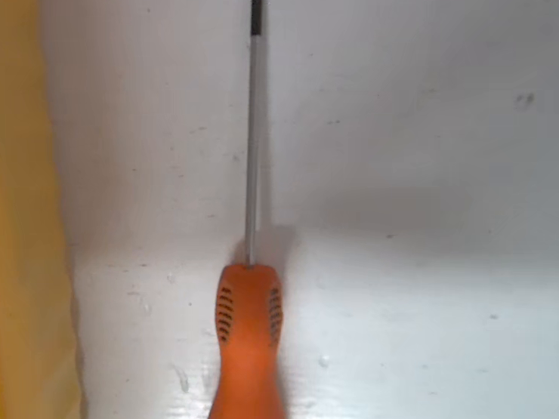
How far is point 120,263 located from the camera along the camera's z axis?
0.151 meters

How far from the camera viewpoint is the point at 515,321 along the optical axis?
0.153 metres

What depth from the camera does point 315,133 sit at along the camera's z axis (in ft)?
0.480

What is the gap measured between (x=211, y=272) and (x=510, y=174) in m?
0.083

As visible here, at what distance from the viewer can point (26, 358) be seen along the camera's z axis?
107 millimetres

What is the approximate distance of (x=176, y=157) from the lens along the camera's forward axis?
0.482 ft

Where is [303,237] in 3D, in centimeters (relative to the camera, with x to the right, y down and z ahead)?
(0.5, 0.8, 15.0)

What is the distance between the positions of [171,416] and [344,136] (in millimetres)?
96

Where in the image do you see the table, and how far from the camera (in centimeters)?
[548, 324], 15.3 centimeters

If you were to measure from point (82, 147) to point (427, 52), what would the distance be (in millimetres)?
98

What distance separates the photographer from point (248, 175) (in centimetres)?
14.7

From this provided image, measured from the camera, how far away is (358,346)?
15.4 cm

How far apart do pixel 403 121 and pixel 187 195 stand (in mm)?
61

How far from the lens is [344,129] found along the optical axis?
0.146 meters

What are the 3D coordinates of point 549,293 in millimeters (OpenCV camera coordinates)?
(69, 21, 152)

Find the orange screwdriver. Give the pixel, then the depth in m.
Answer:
[244,405], 0.138 m
